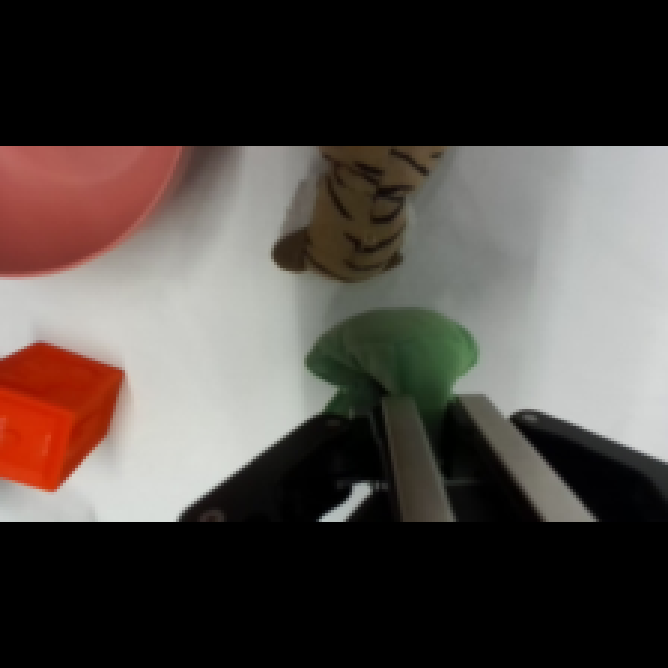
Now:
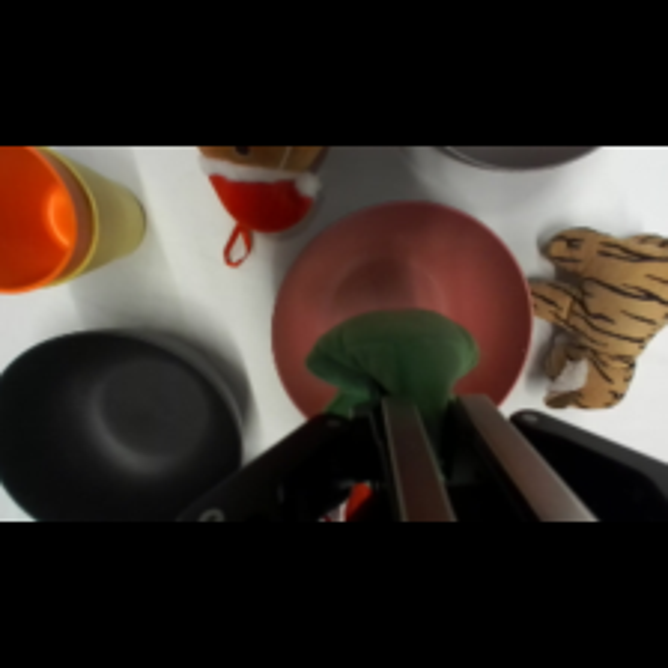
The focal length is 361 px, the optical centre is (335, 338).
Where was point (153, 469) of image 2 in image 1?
out of view
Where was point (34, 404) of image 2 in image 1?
out of view
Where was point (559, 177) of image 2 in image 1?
out of view
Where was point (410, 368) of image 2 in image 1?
moved
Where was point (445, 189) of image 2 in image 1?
out of view
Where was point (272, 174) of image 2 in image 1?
out of view
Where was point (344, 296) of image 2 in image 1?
out of view
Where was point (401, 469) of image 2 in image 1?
on the gripper
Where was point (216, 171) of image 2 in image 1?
out of view
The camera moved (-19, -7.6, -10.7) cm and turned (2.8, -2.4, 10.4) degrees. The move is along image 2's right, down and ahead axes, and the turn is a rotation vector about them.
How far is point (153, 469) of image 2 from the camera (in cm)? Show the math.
Same point in image 1: out of view, so can't triangulate
Depth by eye ≈ 32.2 cm
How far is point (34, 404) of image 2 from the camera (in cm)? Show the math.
Same point in image 1: out of view, so can't triangulate
Depth by eye ≈ 27.0 cm
